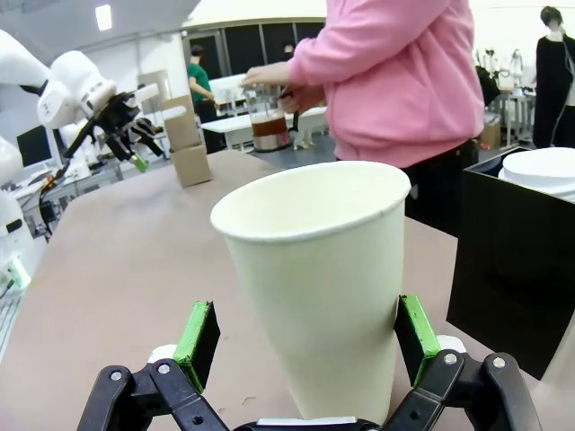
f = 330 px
* **cup position in the image:** 314,287
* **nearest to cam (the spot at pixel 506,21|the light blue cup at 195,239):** No light blue cup in this image.
